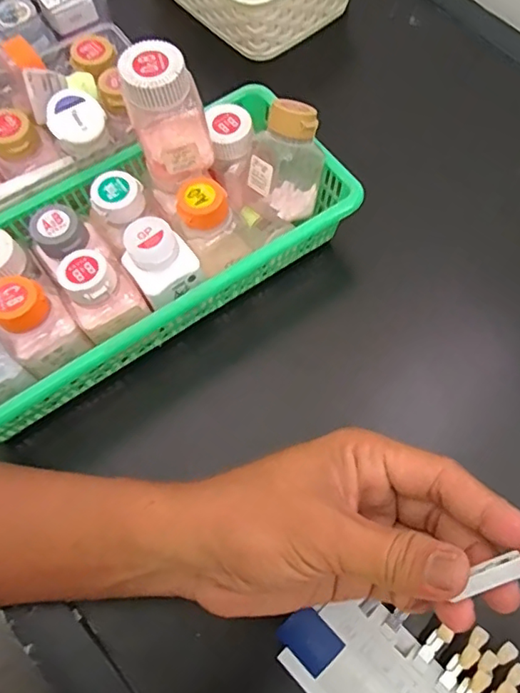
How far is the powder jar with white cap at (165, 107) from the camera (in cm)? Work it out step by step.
Endpoints: (141, 41), (189, 178)
Physical size ≈ 8.6 cm
Apparent size = √((189 - 141)² + (178 - 41)²) = 145 px
Focal length ≈ 540 px
Depth = focal length × physical size / apparent size = 540 × 8.6 / 145 = 32.0 cm
